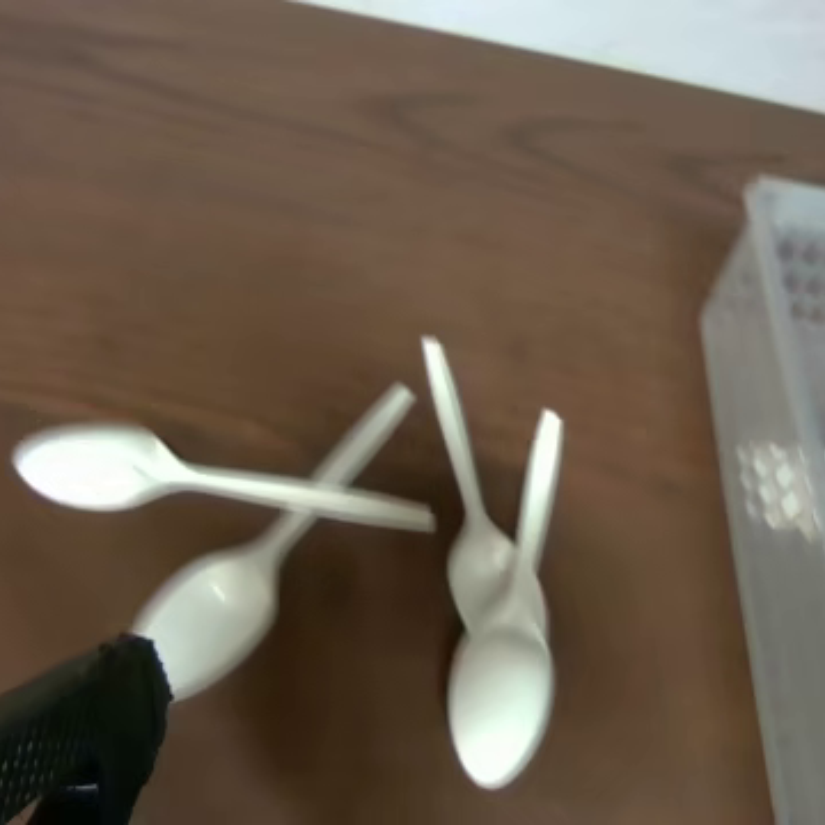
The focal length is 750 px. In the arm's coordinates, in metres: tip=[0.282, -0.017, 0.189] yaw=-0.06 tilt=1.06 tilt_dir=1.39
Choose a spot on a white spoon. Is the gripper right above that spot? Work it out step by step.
White spoon: pixel (207, 617)
Going straight down, the gripper lands at: (383, 823)
Gap right in the picture ≈ -0.071 m
Gap up in the picture ≈ 0.064 m
Picture right, in the arm's axes = (cos(yaw), sin(yaw)) = (cos(-0.06), sin(-0.06)) = (0.998, -0.060)
Picture up, in the arm's axes = (-sin(yaw), cos(yaw)) = (0.060, 0.998)
Move = gap right × picture right + gap up × picture up = -0.071 × (0.998, -0.060) + 0.064 × (0.060, 0.998) = (-0.067, 0.068) m
Target = tip + move = (0.282, -0.017) + (-0.067, 0.068) = (0.215, 0.051) m
Distance to move = √((-0.067)² + 0.068²) = 0.095 m
Lined up (within 0.02 m)? 0.095 ≥ 0.02, so no
